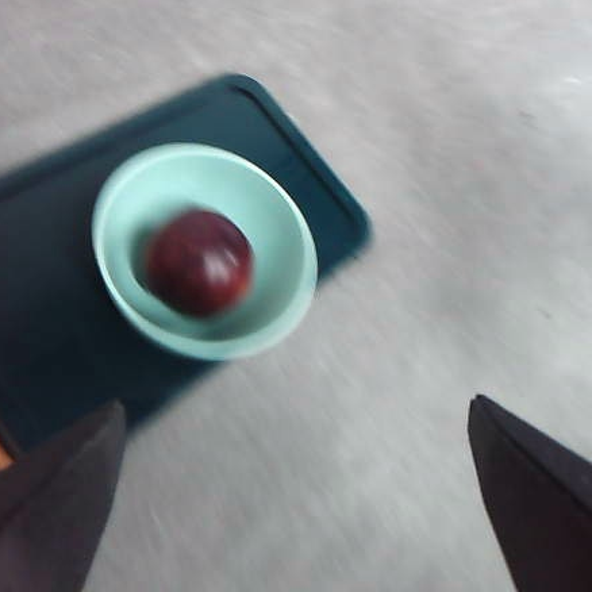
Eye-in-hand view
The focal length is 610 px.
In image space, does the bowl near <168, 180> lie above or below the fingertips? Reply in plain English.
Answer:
The bowl near <168, 180> appears above the fingertips in the 2D image.
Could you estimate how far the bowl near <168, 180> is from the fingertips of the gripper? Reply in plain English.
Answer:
The gap from the gripper tips to the bowl near <168, 180> is around 27.1 centimetres.
